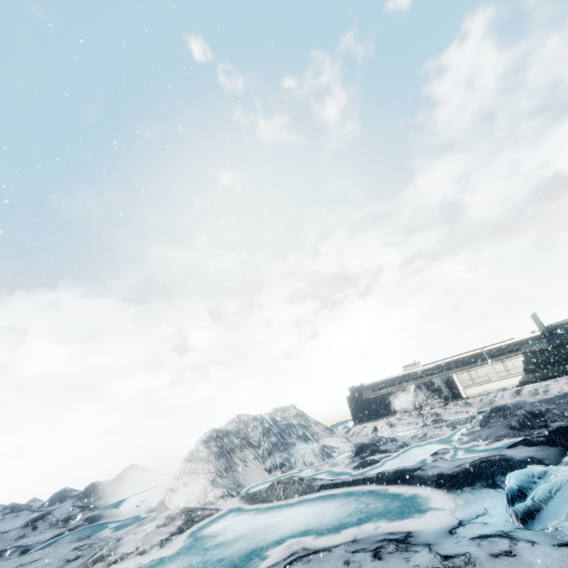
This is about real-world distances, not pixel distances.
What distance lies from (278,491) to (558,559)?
1526 cm

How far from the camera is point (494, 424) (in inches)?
737

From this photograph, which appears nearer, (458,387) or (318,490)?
(318,490)

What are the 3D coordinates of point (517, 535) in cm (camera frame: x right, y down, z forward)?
(597, 642, 725)

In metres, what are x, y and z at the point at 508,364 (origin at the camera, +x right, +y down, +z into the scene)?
(24.66, 8.80, 31.12)

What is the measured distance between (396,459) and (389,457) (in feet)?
1.55

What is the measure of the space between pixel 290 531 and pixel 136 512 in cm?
2142

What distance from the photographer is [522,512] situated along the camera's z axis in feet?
26.1

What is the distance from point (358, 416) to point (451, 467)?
87.7 feet

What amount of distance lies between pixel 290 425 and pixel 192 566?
70.0 feet

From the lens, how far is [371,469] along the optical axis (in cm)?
1895

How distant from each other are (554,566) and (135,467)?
60484mm

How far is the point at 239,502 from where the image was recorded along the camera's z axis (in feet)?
64.0

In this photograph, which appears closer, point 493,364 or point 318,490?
point 318,490

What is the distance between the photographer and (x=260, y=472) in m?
26.5

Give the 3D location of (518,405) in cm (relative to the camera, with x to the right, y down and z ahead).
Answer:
(1542, 796, 1866)

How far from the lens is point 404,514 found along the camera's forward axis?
1147cm

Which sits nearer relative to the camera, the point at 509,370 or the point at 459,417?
the point at 459,417

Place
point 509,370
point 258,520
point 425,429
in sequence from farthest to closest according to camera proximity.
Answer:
point 509,370, point 425,429, point 258,520

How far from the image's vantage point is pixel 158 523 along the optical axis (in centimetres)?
1795

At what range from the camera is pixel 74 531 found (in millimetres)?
26047

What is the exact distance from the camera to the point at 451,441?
20.3 meters

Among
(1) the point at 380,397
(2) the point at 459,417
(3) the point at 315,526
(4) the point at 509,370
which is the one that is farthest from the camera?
(1) the point at 380,397
